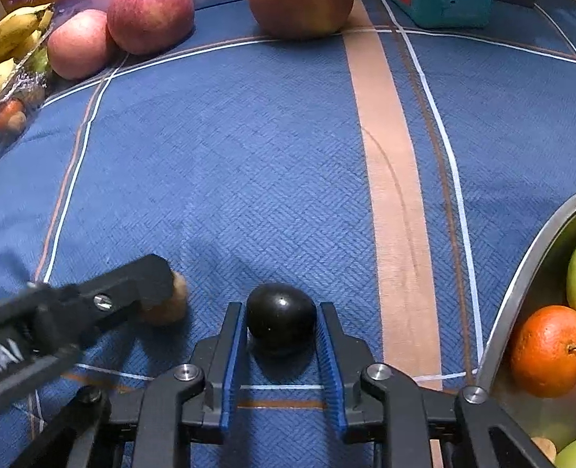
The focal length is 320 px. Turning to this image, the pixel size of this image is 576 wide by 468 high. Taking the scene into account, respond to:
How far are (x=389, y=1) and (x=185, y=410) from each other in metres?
0.311

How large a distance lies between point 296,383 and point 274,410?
15 millimetres

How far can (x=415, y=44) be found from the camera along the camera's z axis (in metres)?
0.186

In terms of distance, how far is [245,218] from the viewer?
153 mm

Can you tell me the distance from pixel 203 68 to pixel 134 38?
0.074m

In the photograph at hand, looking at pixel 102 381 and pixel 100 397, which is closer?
pixel 100 397

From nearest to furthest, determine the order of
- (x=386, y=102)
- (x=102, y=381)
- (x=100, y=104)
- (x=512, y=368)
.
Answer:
(x=512, y=368)
(x=102, y=381)
(x=386, y=102)
(x=100, y=104)

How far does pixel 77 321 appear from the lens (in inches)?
2.90

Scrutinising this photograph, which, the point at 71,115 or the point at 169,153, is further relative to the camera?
the point at 71,115

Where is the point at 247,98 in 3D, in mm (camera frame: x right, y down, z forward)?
(-25, -83, 184)

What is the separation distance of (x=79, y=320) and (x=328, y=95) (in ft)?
0.549

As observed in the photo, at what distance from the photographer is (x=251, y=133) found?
17.2cm

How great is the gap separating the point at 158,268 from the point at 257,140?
0.088 m

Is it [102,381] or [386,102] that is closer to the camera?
[102,381]

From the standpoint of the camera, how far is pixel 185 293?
0.134m

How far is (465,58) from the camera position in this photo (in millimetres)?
177

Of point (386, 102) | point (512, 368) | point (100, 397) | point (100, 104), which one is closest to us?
point (100, 397)

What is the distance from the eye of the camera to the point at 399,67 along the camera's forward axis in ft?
0.583

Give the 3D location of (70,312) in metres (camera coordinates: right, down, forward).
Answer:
(-0.059, 0.022, 0.071)

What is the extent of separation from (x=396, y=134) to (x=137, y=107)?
17.4cm

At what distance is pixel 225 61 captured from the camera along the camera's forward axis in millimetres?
203

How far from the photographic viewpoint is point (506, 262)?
0.127 m

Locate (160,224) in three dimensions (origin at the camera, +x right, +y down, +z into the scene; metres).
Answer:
(-0.067, -0.005, 0.161)
